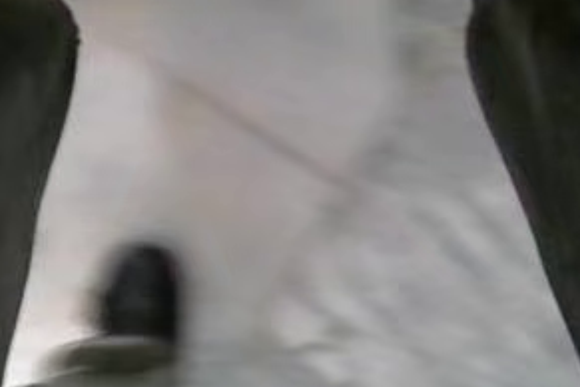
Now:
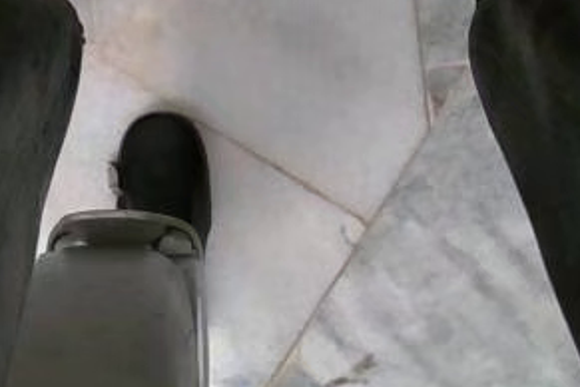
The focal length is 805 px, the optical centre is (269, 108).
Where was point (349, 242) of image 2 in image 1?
[322, 205]
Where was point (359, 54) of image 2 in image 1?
[334, 20]
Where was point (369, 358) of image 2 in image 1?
[339, 322]
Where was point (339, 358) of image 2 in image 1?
[309, 321]
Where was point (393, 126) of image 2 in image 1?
[367, 91]
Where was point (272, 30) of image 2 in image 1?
out of view
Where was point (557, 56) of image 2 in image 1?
on the gripper
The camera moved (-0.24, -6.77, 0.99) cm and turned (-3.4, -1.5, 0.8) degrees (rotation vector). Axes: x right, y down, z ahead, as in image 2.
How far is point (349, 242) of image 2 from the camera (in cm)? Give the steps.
In image 1: (322, 205)
Lens distortion: small
Without the rotation = (322, 205) rotated by (3.4, 1.5, -0.8) degrees = (344, 156)
Disparity in y = 156 - 242 = -86 px
Pixels from centre = 156 - 108 = 48 px
Depth = (focal length × move down - pixels from centre × move ahead) / disparity = (805 × (-6.77) - 48 × 0.99) / (-86) = (-5449.85 - 47.52) / (-86) = -5497.37 / (-86) = 63.9 cm
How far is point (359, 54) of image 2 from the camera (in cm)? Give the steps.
In image 1: (334, 20)
Lens distortion: small
Without the rotation = (334, 20) rotated by (3.4, 1.5, -0.8) degrees = (354, -30)
Disparity in y = -30 - 54 = -84 px
Pixels from centre = -30 - 108 = -138 px
Depth = (focal length × move down - pixels from centre × move ahead) / disparity = (805 × (-6.77) - (-138) × 0.99) / (-84) = (-5449.85 - (-136.62)) / (-84) = -5313.23 / (-84) = 63.3 cm
